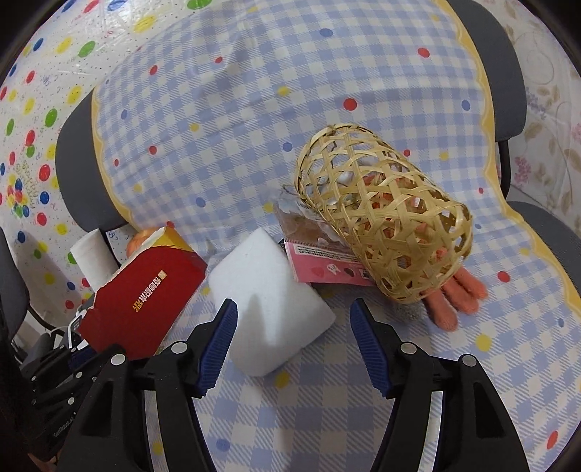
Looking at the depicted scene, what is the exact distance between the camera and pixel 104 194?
0.880ft

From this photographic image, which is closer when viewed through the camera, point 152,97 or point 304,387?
point 304,387

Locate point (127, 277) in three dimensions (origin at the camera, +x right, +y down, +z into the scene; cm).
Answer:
(-16.4, 3.0, 17.6)

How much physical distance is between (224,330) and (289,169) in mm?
214

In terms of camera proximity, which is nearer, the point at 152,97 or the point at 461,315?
the point at 461,315

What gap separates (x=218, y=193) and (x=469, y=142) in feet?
1.126

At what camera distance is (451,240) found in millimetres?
87

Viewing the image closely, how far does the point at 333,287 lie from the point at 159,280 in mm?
173

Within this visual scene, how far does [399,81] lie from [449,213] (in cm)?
20.2

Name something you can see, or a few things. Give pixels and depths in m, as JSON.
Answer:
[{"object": "orange knitted glove", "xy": [454, 294], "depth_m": 0.139}, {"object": "pink wrapper", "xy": [327, 265], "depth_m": 0.152}, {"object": "woven bamboo basket", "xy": [385, 214], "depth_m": 0.105}, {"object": "white foam block", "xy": [269, 301], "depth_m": 0.142}]

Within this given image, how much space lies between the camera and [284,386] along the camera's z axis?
126 mm

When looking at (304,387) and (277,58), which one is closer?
(304,387)

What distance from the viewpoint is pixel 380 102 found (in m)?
0.201

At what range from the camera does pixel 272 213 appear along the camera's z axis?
0.293 m

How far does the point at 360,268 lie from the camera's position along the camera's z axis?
165mm

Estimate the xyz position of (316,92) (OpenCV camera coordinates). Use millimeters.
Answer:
(26, -170, 203)

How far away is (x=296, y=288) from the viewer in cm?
14.0

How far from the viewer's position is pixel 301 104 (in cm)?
21.2
